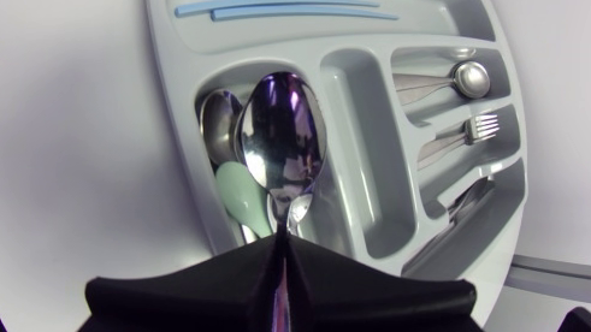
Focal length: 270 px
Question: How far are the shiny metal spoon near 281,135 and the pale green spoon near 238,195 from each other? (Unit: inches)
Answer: 1.9

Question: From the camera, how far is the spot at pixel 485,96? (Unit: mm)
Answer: 268

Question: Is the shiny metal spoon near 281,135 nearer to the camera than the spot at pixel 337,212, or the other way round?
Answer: shiny metal spoon near 281,135

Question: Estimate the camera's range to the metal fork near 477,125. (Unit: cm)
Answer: 26.5

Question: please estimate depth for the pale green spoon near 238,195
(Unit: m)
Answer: 0.139

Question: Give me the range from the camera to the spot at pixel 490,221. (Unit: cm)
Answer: 24.3

